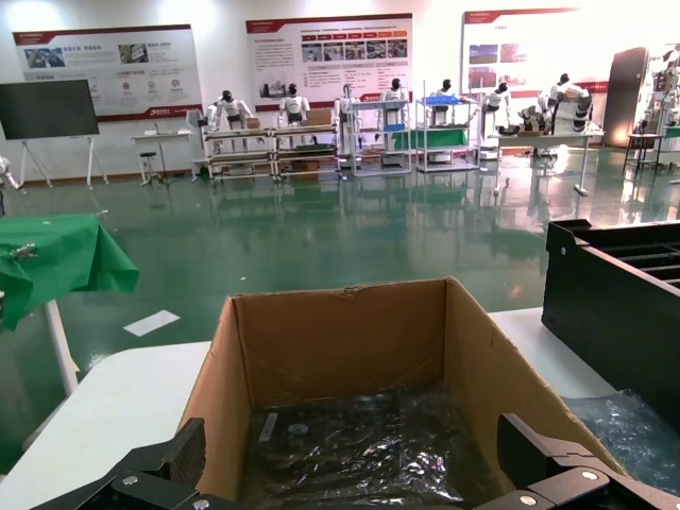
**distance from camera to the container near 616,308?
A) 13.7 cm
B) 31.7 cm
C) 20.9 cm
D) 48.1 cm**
D

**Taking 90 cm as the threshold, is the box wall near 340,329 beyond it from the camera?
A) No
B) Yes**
A

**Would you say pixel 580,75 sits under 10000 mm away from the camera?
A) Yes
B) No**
A

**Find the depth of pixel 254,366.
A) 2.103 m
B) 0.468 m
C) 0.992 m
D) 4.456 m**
B

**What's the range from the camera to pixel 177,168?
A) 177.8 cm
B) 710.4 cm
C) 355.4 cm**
B

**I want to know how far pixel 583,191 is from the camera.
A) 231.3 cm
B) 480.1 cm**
B

